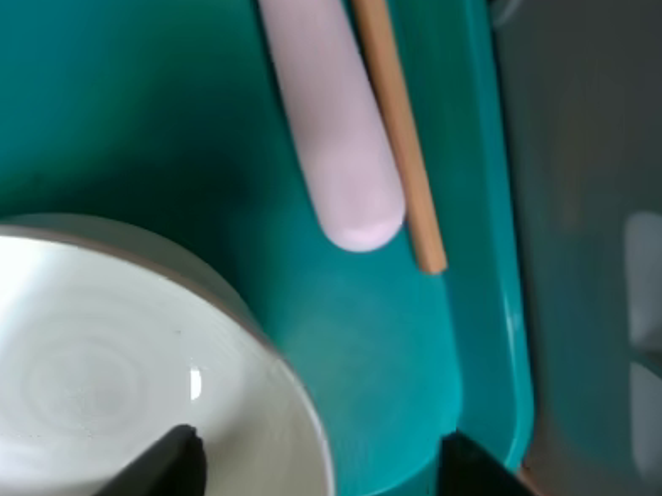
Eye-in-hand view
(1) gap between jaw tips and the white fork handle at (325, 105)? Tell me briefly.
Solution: 0.075 m in a straight line.
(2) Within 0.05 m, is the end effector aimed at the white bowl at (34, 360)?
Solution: Nope.
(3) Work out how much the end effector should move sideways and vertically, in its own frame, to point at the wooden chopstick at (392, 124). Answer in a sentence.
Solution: It's 0.017 m right and 0.044 m up in the gripper's frame.
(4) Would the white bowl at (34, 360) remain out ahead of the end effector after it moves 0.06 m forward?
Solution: Nope.
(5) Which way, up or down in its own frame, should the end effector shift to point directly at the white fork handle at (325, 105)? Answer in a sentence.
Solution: It's up.
